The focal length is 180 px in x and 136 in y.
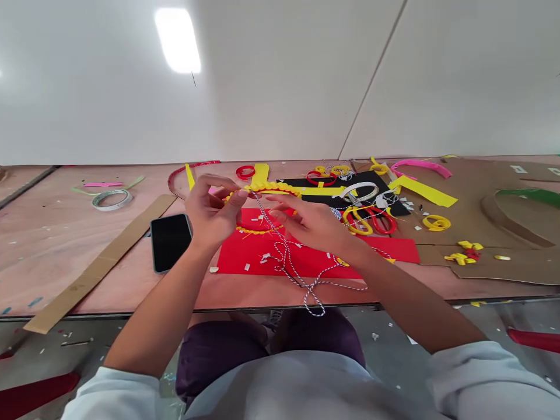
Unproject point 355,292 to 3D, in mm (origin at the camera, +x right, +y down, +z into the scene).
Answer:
(129, 190, 338)

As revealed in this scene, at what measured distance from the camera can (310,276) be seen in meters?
0.35

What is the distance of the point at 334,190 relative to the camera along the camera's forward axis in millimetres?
552

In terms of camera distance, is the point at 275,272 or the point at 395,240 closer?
the point at 275,272

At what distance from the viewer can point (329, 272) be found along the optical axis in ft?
1.17

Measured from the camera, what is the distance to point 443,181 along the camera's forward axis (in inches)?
24.16

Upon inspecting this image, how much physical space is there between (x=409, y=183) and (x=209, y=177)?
1.893ft

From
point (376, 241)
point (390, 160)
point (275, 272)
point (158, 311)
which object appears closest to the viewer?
point (158, 311)

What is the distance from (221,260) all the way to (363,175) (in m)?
0.52

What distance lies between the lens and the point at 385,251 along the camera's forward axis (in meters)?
0.40

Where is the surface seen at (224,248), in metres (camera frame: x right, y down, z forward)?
(-0.116, 0.109, 0.379)

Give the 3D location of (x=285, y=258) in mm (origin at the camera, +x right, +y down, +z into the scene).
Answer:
(11, 128, 371)

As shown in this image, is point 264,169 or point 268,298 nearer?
point 268,298

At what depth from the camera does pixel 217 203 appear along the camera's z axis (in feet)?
0.87

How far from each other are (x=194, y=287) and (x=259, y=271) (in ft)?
0.41

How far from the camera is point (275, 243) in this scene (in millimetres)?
391

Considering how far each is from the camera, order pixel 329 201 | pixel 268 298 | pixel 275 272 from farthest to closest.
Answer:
pixel 329 201 → pixel 275 272 → pixel 268 298

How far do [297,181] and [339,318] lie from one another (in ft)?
1.81

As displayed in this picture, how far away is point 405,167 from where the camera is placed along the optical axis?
0.67 m

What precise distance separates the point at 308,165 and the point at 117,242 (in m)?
0.60

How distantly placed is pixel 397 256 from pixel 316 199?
247mm

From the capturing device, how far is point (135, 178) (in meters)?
0.53

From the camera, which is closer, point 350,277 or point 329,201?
point 350,277
